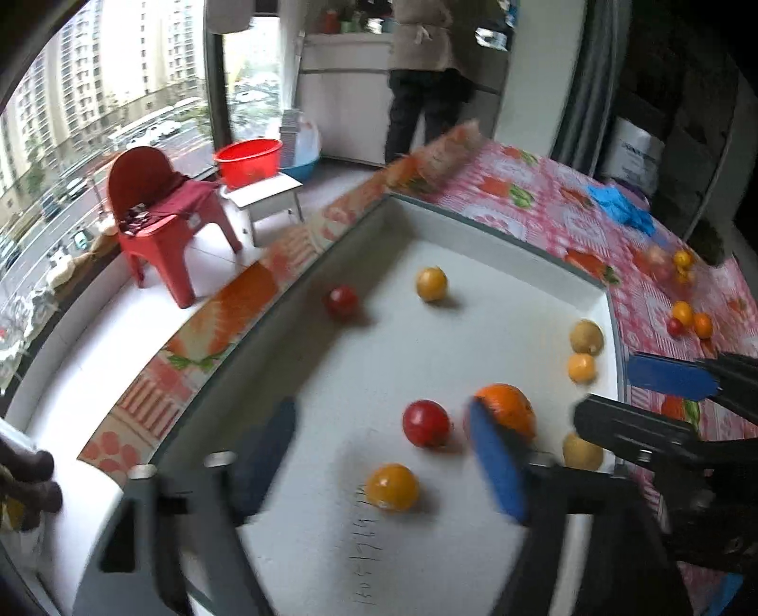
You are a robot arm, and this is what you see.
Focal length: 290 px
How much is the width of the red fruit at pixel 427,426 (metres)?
About 0.023 m

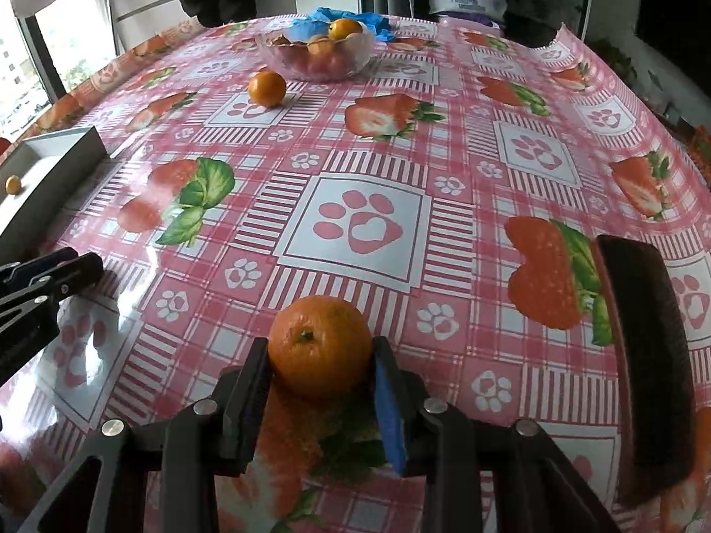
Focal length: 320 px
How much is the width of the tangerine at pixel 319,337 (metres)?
About 0.036 m

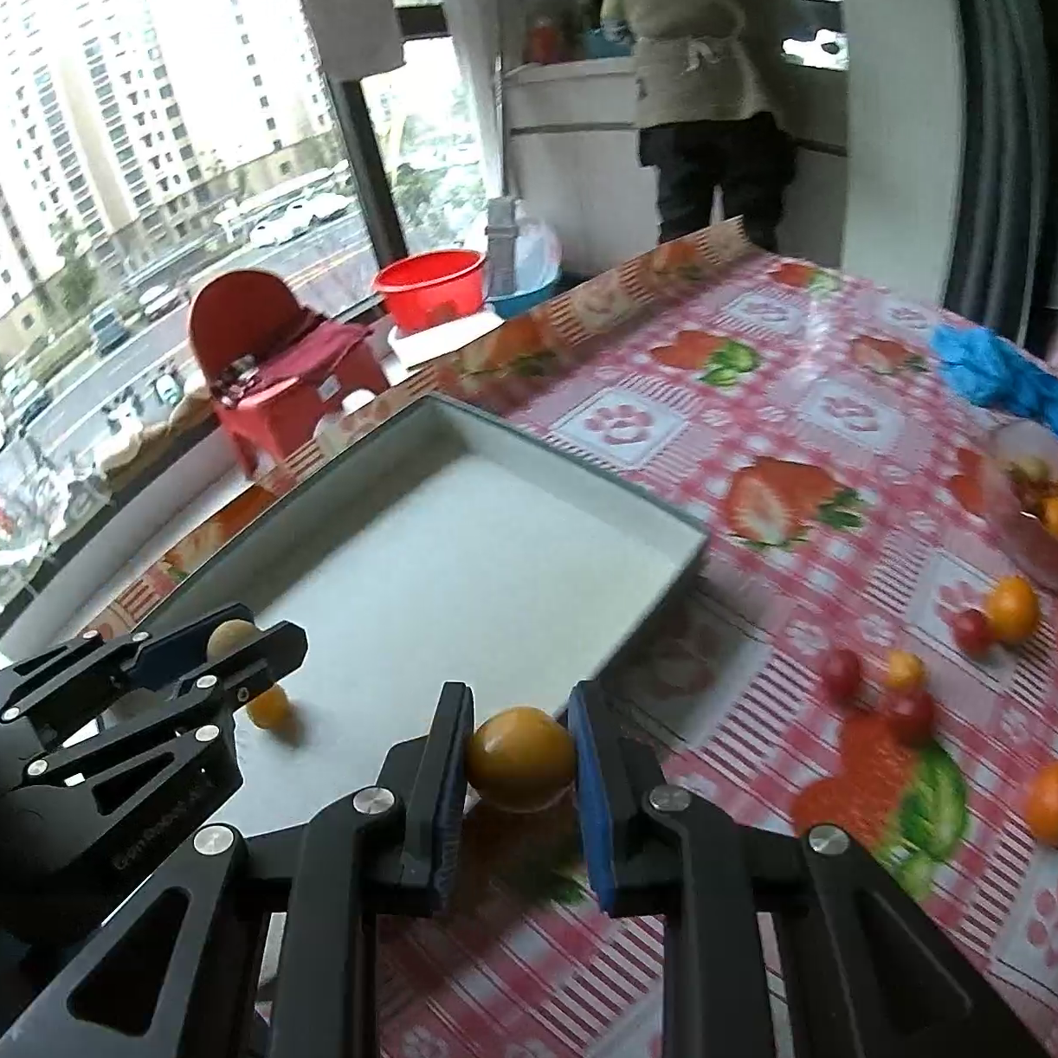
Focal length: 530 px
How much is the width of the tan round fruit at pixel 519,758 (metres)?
About 0.022 m

